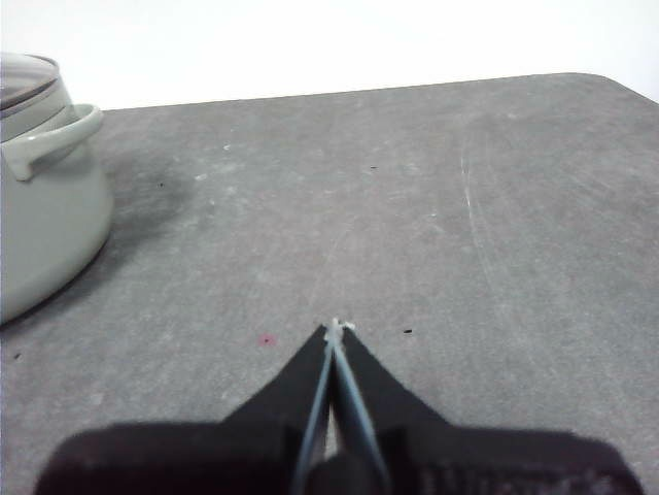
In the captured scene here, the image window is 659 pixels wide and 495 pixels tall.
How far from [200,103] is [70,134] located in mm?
471

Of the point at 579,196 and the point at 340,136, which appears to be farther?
the point at 340,136

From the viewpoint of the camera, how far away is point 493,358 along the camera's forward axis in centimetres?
26.9

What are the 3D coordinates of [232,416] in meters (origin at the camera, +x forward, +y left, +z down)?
(0.081, 0.018, 0.029)

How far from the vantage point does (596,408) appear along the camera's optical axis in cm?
23.8

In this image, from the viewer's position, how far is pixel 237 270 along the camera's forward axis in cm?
35.6

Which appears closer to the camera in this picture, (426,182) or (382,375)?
(382,375)

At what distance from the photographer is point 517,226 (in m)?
0.379

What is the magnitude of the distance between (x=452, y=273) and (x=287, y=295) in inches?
4.69

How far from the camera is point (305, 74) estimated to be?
0.707m

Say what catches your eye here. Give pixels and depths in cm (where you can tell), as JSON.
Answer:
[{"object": "pot", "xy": [46, 197], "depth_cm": 30.3}, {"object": "lid", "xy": [26, 84]}]

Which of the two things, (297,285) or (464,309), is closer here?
(464,309)

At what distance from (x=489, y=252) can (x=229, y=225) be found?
222mm

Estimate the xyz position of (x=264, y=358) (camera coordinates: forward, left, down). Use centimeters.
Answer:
(28.2, 4.5, 6.8)

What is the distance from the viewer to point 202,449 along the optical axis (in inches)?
2.11

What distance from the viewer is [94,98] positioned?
720 mm

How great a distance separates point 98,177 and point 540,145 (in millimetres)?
432

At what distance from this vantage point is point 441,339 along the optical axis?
0.930ft
